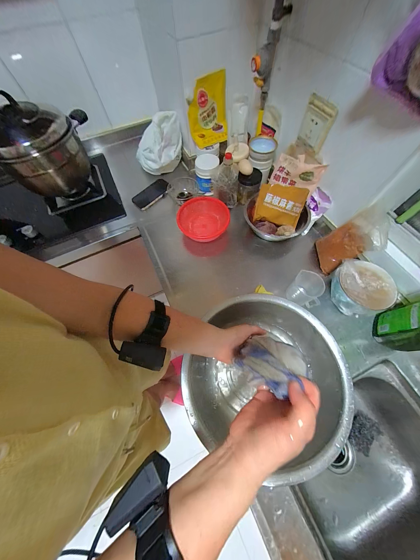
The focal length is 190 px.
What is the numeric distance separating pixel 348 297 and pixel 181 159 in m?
0.821

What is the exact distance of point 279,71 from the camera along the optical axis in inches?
19.80

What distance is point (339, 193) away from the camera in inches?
21.26

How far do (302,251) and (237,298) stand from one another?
320mm

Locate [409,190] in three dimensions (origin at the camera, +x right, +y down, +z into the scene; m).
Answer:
(0.463, -0.207, 0.430)

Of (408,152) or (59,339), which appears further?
(408,152)

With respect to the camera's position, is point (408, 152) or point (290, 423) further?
point (408, 152)

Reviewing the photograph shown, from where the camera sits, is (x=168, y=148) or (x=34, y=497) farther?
(x=168, y=148)

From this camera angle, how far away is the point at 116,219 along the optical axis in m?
0.696

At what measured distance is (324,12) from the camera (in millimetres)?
423

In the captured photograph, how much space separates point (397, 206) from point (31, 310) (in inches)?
29.16

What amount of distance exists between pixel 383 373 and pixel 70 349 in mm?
693

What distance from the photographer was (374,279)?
48.4 cm

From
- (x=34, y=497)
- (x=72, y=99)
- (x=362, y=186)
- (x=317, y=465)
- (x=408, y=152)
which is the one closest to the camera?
(x=34, y=497)

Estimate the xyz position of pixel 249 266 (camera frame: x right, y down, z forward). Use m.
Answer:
(0.133, -0.045, 0.623)

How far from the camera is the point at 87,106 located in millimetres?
822

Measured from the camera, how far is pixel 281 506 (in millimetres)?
375

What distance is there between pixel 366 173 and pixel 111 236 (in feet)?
2.626

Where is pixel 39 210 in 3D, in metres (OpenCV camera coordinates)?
(-0.629, -0.256, 0.683)

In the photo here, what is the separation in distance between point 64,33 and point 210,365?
3.582 ft

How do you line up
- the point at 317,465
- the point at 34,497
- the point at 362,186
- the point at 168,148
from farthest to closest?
the point at 168,148 > the point at 362,186 > the point at 317,465 > the point at 34,497

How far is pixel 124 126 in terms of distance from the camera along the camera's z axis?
860 millimetres

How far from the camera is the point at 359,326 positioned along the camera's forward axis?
1.641 feet
